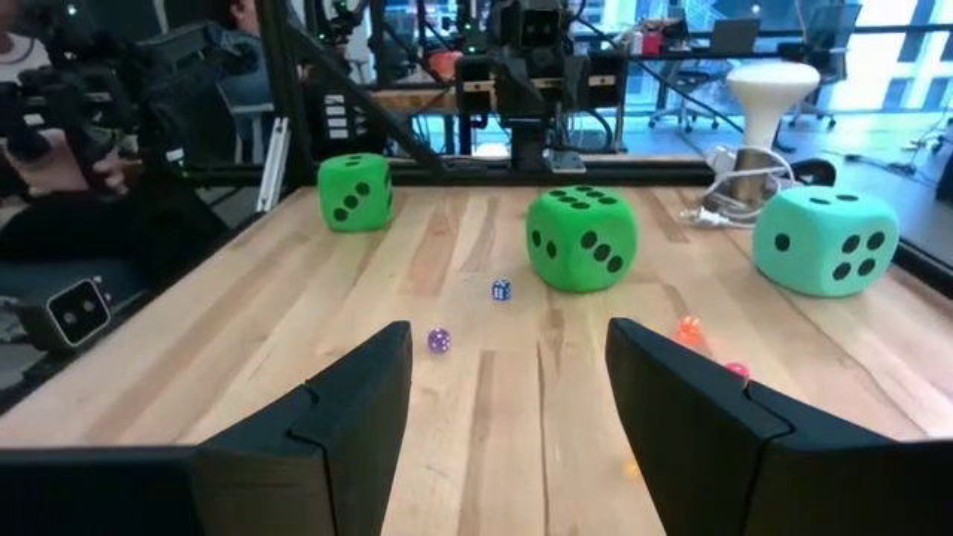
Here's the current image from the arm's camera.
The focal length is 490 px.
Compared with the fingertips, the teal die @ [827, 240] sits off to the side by 284 mm right.
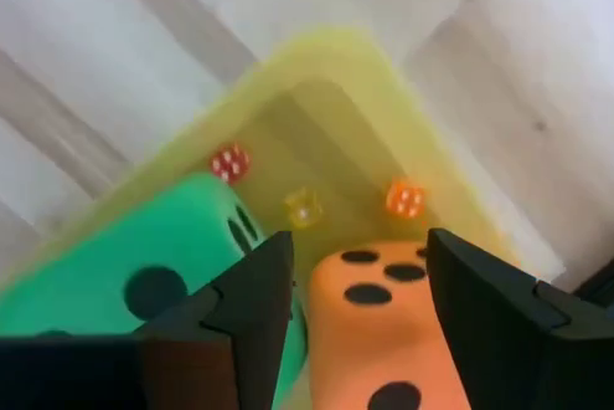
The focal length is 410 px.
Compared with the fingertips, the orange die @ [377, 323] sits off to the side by 5 mm right.
